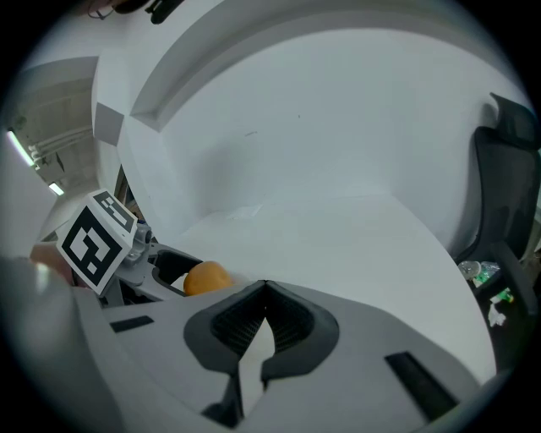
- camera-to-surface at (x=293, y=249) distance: 10.5 inches
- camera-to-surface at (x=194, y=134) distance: 18.6 inches
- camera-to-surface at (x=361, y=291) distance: 5.6 inches
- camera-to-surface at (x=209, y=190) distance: 23.6 inches
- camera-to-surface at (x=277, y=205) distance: 19.3 inches
